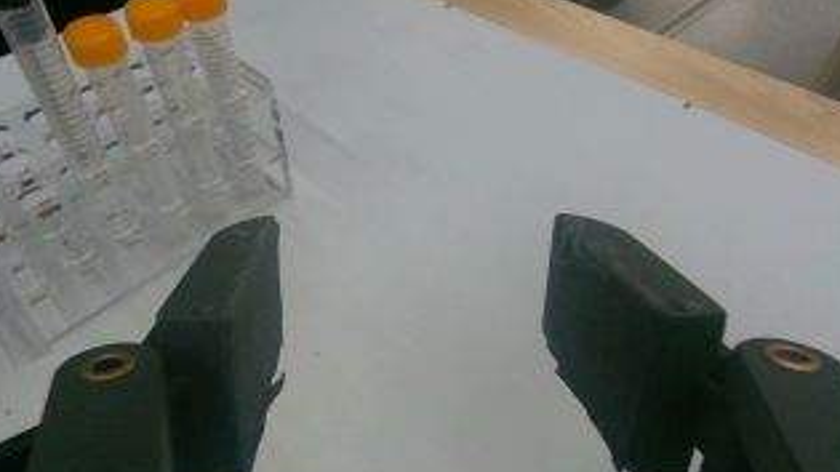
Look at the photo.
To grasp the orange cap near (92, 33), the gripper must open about 1.9 centimetres.
